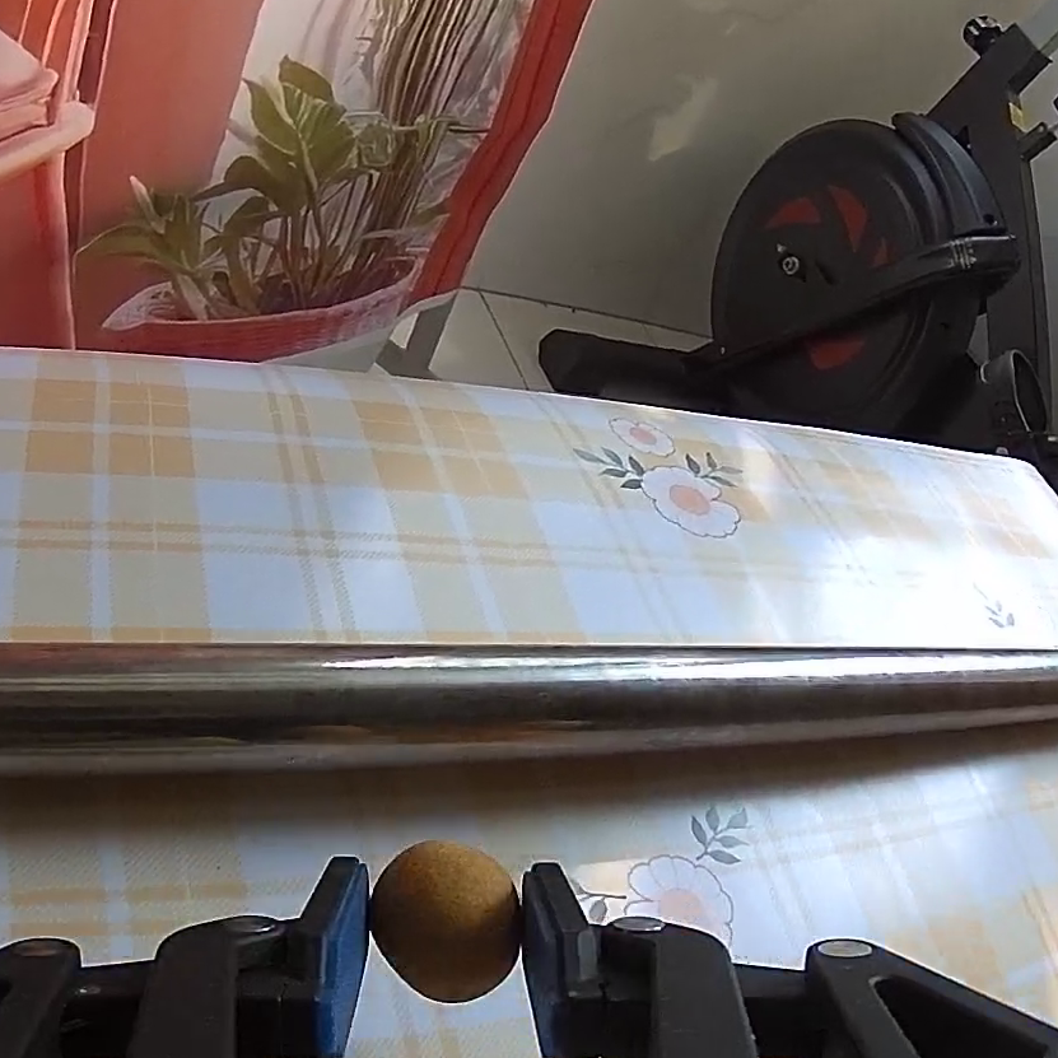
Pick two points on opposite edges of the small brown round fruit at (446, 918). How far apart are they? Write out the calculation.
Real size ~ 2.3 cm
Opposite edges: (446, 842), (446, 1003)
Size in the image = 1003 - 842 = 161 px
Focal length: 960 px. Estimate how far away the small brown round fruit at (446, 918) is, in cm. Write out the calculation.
Distance = focal length * real size / size in the image = 960 * 2.3 / 161 = 13.7 cm
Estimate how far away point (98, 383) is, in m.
0.260
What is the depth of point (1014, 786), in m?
0.273
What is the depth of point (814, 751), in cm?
25.1
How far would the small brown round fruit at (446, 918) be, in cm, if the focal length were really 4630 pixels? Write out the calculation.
Distance = focal length * real size / size in the image = 4630 * 2.3 / 161 = 66.1 cm
